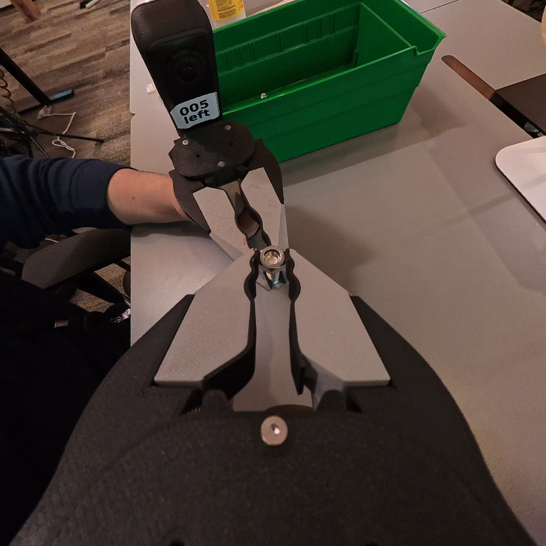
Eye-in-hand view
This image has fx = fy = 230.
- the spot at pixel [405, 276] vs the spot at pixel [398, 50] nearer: the spot at pixel [405, 276]
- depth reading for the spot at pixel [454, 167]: 31 cm
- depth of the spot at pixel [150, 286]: 31 cm
